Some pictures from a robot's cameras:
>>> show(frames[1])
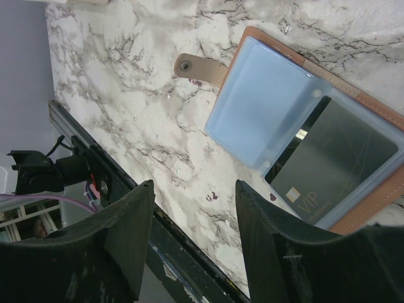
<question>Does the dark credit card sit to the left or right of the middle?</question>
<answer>Right.</answer>
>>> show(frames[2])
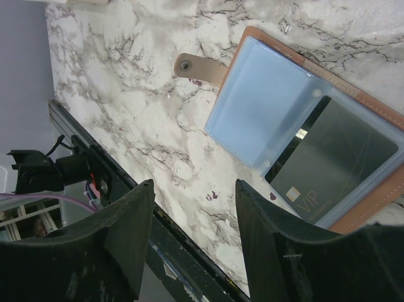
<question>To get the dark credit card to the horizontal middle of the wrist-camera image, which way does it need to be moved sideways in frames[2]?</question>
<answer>Left.</answer>
